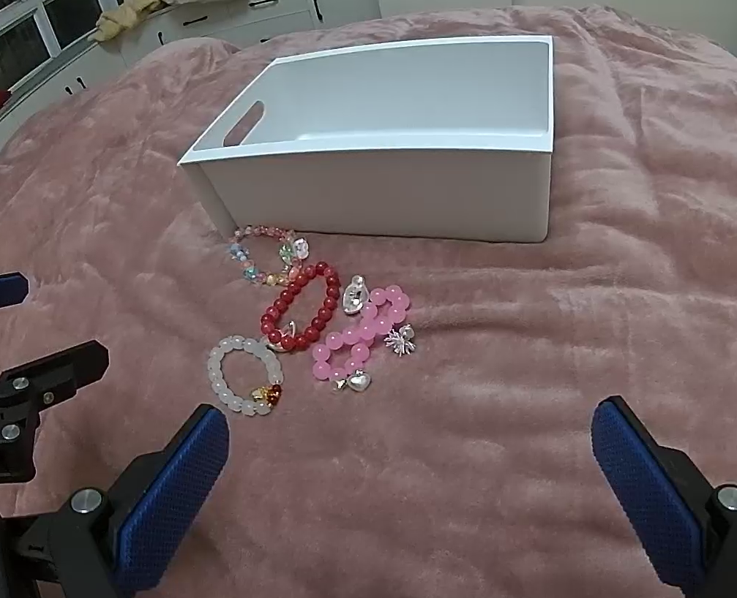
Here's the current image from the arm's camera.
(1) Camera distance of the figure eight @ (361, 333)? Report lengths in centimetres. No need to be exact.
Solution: Somewhere near 30 centimetres.
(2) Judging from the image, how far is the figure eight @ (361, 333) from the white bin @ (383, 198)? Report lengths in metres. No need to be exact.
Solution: 0.10 metres
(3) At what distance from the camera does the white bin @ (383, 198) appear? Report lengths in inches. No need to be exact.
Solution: Depth: 13 inches.
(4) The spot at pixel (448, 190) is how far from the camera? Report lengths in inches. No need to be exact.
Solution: Depth: 12 inches.
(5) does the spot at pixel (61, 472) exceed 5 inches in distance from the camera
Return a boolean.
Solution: true
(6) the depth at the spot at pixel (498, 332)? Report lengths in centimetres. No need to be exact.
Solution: Approximately 27 centimetres.
